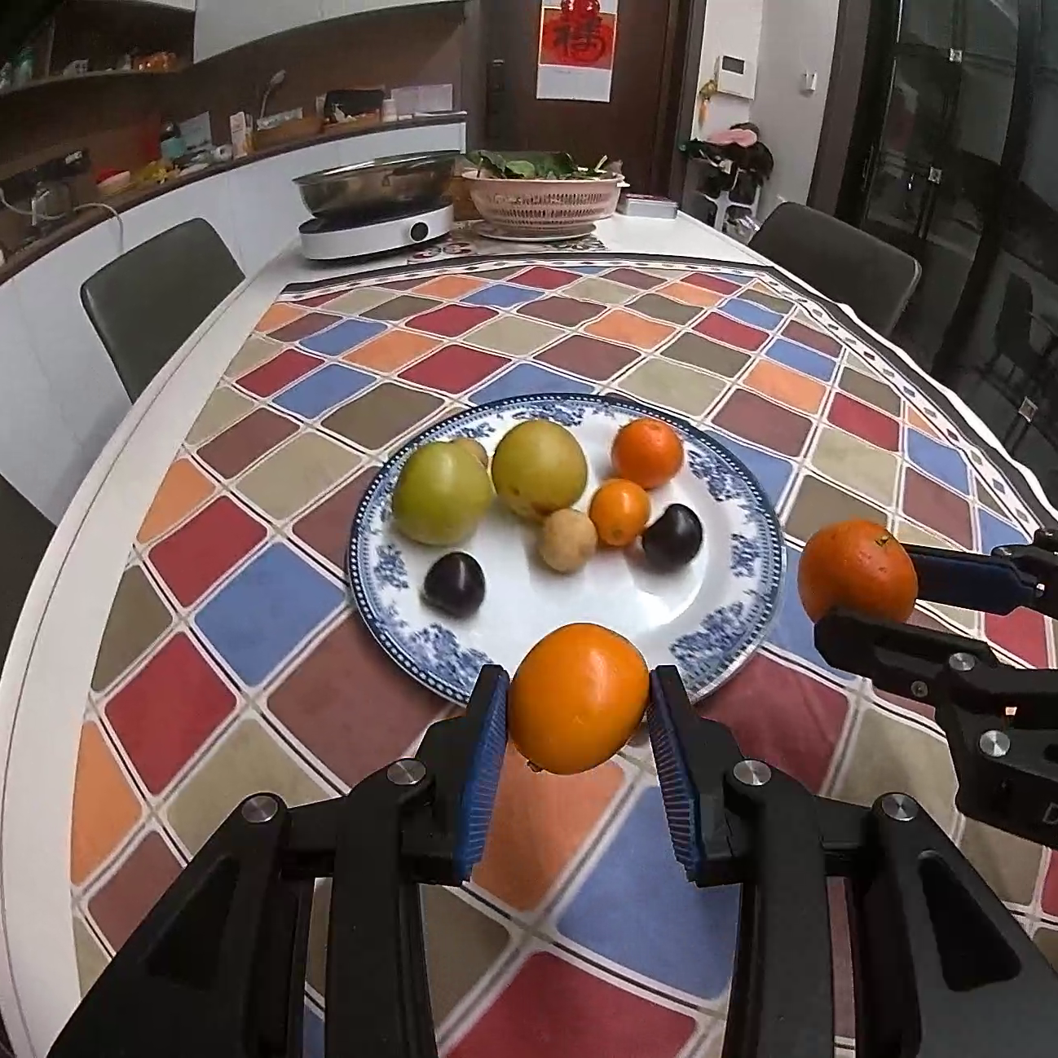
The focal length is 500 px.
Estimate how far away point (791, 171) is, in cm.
145.0
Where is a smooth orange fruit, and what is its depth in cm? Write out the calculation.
Location: (578, 695)
Opposite edges: (521, 753), (631, 643)
Apparent span = sqrt((631 - 521)^2 + (753 - 643)^2) = 156 px
Real span ≈ 3.6 cm
Depth = focal length * real span / apparent span = 500 * 3.6 / 156 = 11.5 cm
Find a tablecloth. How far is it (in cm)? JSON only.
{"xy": [665, 339], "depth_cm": 42.7}
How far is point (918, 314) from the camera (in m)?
1.257
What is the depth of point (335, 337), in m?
0.415
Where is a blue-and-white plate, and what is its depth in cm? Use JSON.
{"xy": [733, 570], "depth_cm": 23.7}
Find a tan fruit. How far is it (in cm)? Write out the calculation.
Location: (566, 540)
Opposite edges: (559, 573), (575, 510)
Apparent span = sqrt((575 - 559)^2 + (573 - 510)^2) = 65 px
Real span ≈ 3.0 cm
Depth = focal length * real span / apparent span = 500 * 3.0 / 65 = 23.1 cm
